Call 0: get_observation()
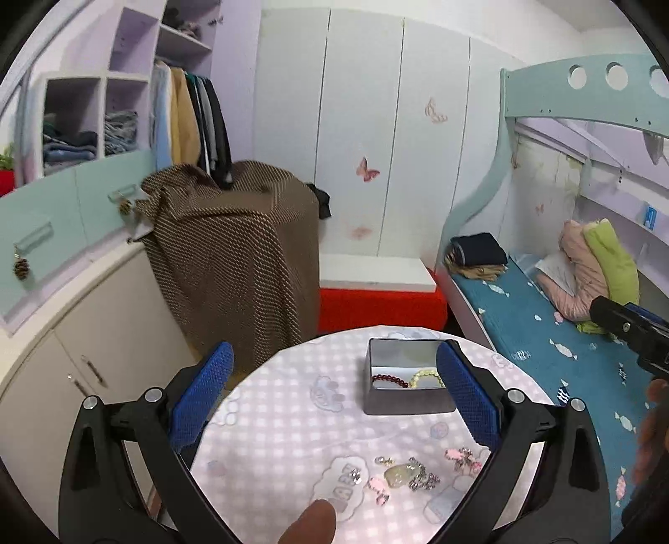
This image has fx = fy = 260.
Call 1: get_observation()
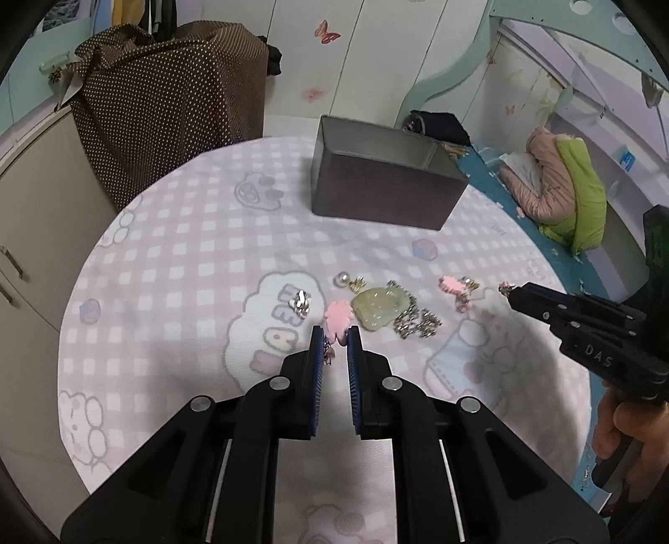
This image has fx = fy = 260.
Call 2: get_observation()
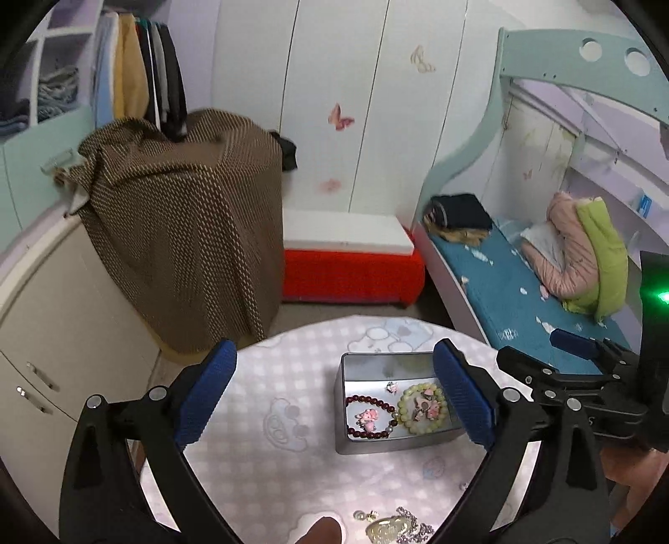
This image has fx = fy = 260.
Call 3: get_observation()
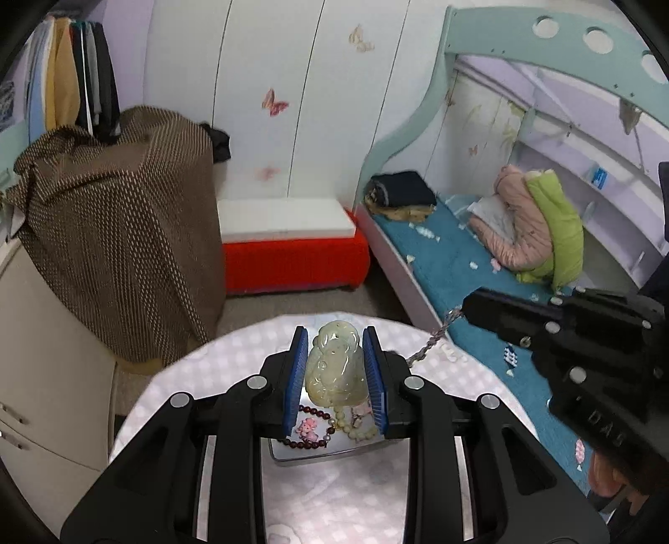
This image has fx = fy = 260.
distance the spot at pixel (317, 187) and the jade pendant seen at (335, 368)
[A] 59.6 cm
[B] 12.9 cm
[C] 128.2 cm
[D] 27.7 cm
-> C
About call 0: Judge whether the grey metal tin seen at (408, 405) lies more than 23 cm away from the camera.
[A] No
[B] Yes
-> B
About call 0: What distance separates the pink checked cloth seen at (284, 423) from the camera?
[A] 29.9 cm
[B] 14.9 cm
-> A
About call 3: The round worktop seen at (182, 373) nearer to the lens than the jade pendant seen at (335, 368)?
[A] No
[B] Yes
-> A
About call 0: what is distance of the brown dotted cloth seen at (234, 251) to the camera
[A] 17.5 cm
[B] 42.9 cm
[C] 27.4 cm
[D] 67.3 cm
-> D
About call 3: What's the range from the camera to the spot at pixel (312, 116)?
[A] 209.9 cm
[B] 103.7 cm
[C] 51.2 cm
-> B
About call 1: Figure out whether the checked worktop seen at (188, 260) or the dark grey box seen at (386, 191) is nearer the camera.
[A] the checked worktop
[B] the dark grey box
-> A
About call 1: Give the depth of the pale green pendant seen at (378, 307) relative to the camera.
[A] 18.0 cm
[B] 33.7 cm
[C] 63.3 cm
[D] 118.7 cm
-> A
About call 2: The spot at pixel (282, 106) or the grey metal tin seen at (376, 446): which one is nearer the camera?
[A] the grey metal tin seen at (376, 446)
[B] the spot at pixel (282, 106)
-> A
